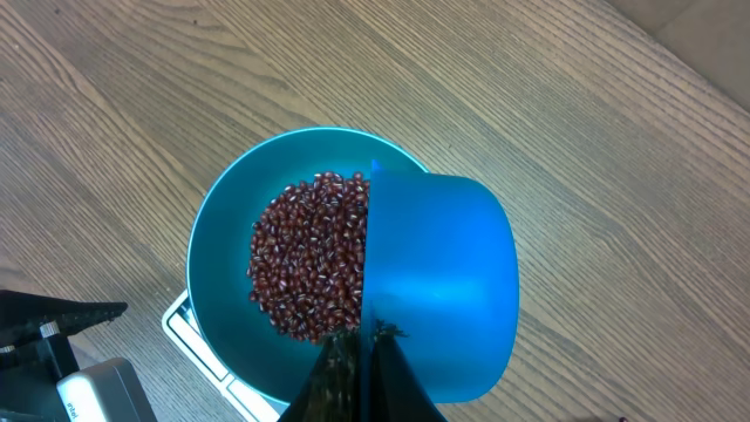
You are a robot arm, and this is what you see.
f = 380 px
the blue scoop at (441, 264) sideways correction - right 18 mm
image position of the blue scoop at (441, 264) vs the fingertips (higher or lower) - higher
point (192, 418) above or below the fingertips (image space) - below
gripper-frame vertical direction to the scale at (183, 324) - down
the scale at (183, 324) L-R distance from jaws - left 156 mm
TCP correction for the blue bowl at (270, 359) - left 68 mm / down 124 mm
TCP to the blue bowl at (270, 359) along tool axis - 116 mm
